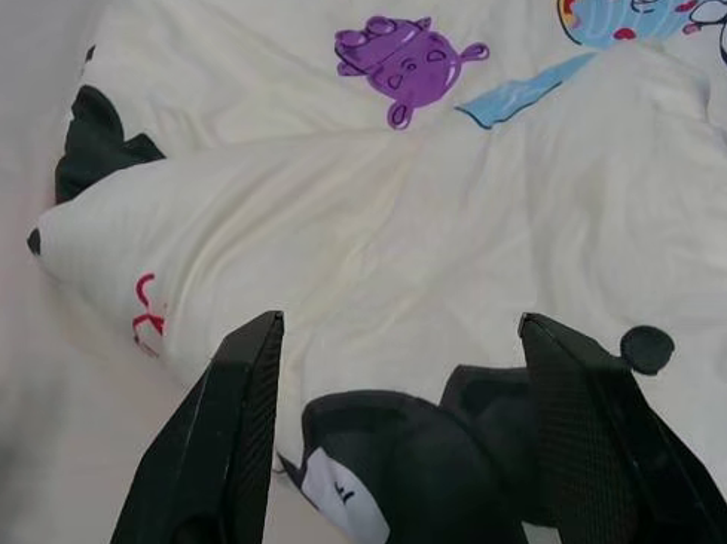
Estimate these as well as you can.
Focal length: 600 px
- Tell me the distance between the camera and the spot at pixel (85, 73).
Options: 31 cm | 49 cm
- 49 cm
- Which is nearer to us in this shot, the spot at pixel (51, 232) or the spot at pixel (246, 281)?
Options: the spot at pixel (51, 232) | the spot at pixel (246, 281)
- the spot at pixel (246, 281)
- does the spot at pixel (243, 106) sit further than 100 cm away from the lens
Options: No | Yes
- No
